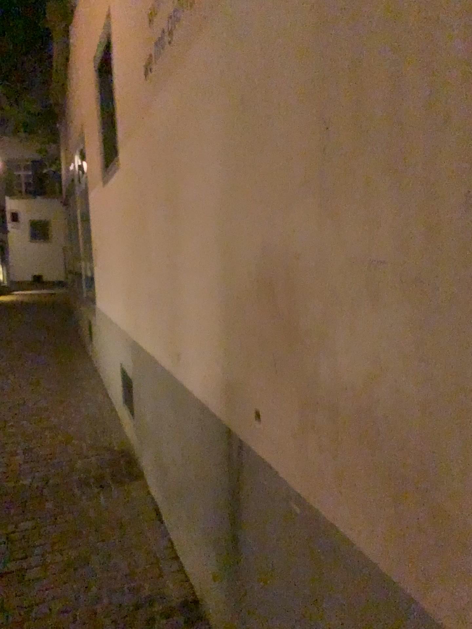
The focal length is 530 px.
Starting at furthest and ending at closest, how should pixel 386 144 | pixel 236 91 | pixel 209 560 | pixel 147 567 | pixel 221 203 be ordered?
pixel 147 567, pixel 209 560, pixel 221 203, pixel 236 91, pixel 386 144

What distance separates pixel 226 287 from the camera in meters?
1.68

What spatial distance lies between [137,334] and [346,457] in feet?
8.79

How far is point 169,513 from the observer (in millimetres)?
2838

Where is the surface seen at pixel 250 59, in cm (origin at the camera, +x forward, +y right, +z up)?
(138, 4, 65)

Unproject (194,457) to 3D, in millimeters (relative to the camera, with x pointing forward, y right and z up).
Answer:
(2236, -173, -634)

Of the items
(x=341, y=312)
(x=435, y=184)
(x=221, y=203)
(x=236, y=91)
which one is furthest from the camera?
(x=221, y=203)

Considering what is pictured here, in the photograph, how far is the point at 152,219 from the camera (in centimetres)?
277

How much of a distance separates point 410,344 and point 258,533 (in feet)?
3.14

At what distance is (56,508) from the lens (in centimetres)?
312

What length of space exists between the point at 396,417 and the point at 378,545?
25 cm

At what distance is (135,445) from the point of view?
3.99m

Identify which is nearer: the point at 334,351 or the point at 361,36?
the point at 361,36

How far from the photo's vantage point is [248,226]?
4.79 feet

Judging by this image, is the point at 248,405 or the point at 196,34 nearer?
the point at 248,405

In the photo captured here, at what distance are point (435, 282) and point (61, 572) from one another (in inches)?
95.9

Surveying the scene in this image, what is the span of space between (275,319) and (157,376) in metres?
1.63

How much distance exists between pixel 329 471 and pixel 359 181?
586 mm

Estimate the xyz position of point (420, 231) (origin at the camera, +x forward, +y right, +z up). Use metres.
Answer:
(0.78, 0.27, 0.11)

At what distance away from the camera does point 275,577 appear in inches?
55.9

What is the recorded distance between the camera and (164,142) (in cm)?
240

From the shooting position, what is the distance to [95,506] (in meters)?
3.12

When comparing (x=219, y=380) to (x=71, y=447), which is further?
(x=71, y=447)
